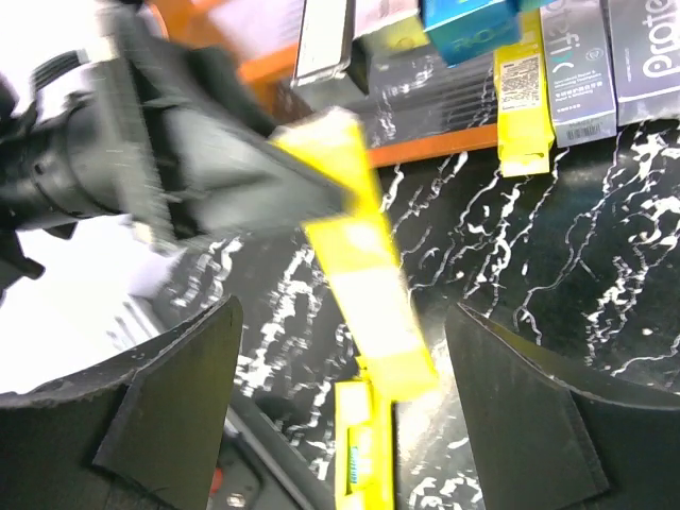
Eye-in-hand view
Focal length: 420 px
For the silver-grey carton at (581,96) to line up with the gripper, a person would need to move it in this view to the left.
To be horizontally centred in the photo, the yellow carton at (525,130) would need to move left.
